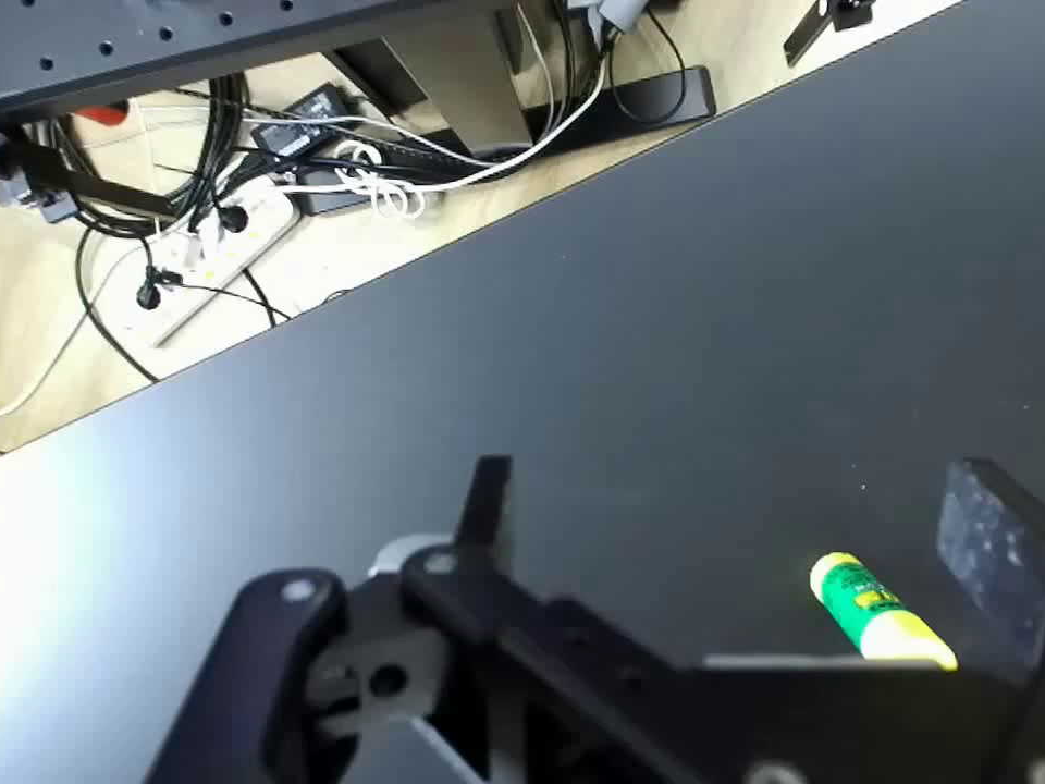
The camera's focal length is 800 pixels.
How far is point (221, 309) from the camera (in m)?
1.392
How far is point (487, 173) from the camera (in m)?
1.306
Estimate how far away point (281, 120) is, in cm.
131.8
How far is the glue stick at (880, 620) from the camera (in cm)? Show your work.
Physical size ≈ 3.0 cm
Endpoints: (855, 648), (899, 600)
Size in the image = √((899 - 855)² + (648 - 600)²) = 65 px
Depth = focal length × physical size / size in the image = 800 × 3.0 / 65 = 36.9 cm
